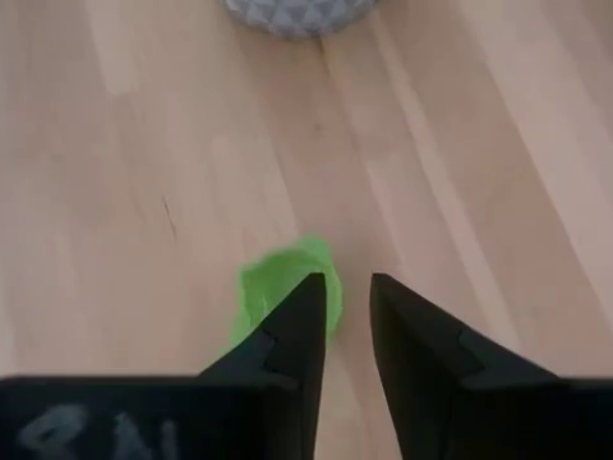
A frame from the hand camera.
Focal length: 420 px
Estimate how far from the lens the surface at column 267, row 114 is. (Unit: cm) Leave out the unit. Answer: 26.1
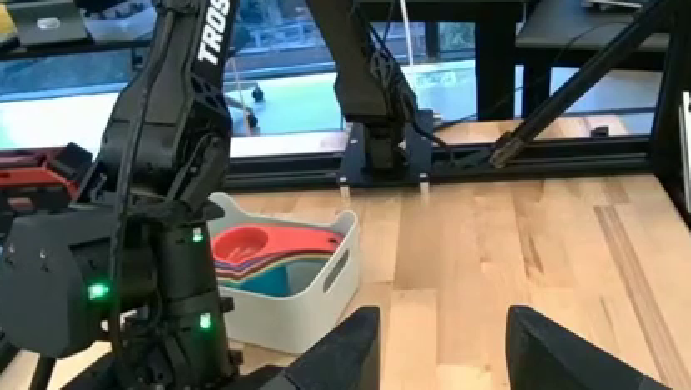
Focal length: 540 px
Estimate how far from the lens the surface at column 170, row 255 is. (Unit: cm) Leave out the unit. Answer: 34.2
